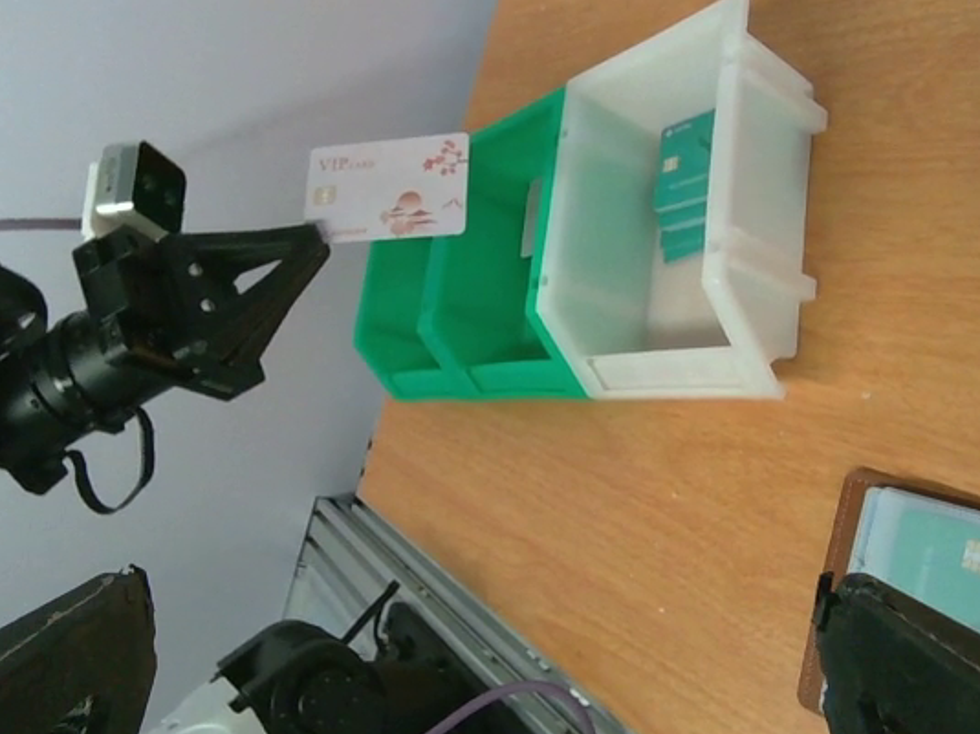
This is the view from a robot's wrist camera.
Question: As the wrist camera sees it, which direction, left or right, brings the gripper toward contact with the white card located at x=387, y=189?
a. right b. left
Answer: b. left

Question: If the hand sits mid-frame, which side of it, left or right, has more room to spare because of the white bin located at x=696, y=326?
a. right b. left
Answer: b. left

